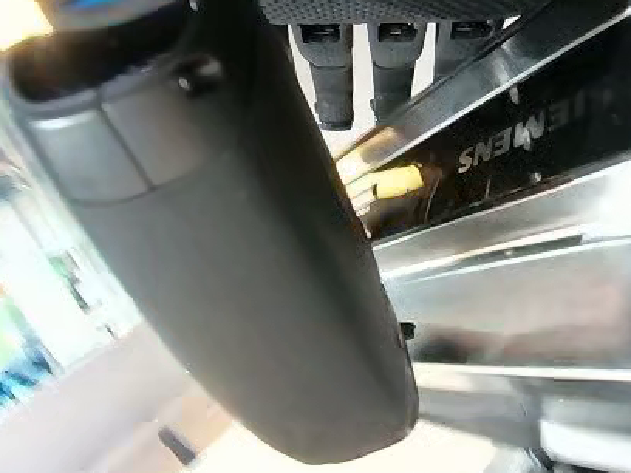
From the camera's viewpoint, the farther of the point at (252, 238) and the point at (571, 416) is the point at (571, 416).
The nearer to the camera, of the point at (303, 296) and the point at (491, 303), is the point at (303, 296).
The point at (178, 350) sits 7.5 cm from the camera.
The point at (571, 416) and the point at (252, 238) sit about 10.0 cm from each other.
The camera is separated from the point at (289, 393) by 7.8 cm.
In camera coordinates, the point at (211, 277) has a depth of 6.4 cm.
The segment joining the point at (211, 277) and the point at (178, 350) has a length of 1.7 cm.
